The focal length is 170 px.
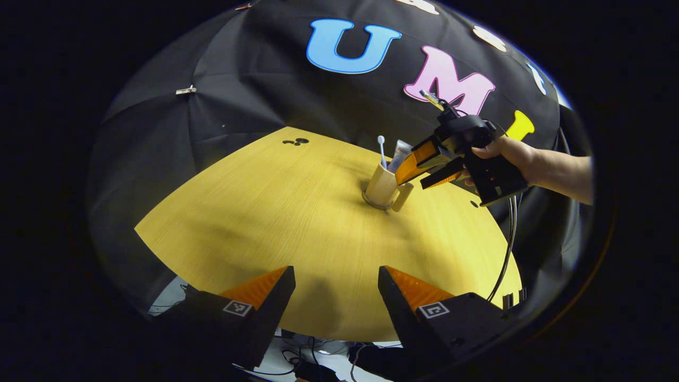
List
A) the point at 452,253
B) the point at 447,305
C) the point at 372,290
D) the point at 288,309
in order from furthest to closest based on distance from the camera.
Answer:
the point at 452,253 > the point at 372,290 > the point at 288,309 > the point at 447,305

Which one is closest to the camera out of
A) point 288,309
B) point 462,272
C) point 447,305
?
point 447,305

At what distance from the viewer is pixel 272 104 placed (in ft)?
1.92

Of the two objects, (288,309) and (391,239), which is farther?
(391,239)

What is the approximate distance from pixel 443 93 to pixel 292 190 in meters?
0.67

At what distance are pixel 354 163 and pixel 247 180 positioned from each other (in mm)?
356

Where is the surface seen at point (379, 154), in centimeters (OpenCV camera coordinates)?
(17.8, -21.1, 73.0)

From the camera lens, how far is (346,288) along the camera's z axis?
0.743 ft

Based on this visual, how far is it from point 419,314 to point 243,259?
246mm

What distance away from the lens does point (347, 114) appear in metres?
0.61

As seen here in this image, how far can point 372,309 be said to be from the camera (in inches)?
8.02

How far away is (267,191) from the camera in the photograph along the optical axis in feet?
1.15

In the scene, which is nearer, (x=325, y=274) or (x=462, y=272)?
(x=325, y=274)

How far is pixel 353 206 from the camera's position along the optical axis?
0.39 m

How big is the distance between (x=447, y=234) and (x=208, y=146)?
0.94 metres

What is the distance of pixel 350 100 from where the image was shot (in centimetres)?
55.9

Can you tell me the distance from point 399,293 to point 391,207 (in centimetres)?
34.3

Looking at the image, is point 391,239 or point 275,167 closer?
point 391,239

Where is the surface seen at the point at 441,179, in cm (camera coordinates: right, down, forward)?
(18.1, -3.2, 26.4)

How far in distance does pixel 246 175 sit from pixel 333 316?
37.8 cm

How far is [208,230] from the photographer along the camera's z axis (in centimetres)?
22.5

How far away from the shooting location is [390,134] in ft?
2.11

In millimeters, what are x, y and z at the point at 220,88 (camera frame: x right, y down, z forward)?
(-471, -480, 413)
